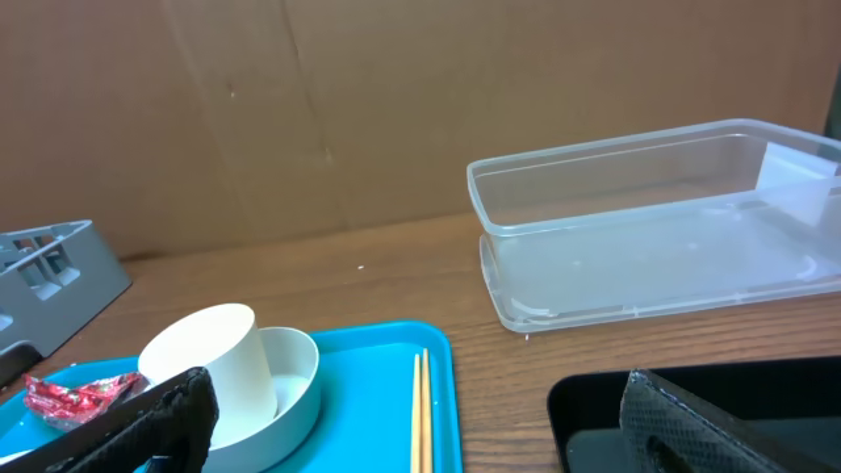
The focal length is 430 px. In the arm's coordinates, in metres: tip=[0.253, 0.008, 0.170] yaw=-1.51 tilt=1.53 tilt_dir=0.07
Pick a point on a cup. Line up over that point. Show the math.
Cup: at (212, 340)
Where the gripper would land: below the image
Gap right in the image ~ -0.161 m
Gap up in the image ~ 0.157 m
Image right, in the arm's axes = (cos(yaw), sin(yaw)) = (cos(-1.51), sin(-1.51)) = (0.061, -0.998)
Image up, in the arm's axes = (-sin(yaw), cos(yaw)) = (0.998, 0.061)
Move = gap right * image right + gap up * image up = -0.161 * (0.061, -0.998) + 0.157 * (0.998, 0.061) = (0.147, 0.170) m
Target = tip + move = (0.253, 0.008) + (0.147, 0.170) = (0.400, 0.178) m
Length of the move = sqrt(0.147**2 + 0.170**2) = 0.225 m
Lined up to begin with (within 0.02 m)? 0.225 >= 0.02, so no
